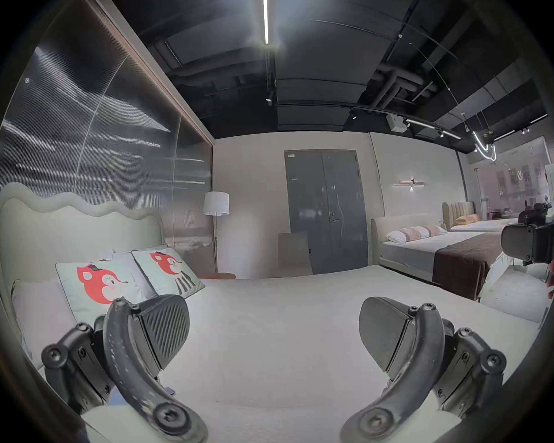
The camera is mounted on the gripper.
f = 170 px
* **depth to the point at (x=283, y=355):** 0.42 m
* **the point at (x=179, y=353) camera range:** 0.39 m
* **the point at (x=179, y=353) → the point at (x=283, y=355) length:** 0.35 m
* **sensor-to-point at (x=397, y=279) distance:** 0.89 m
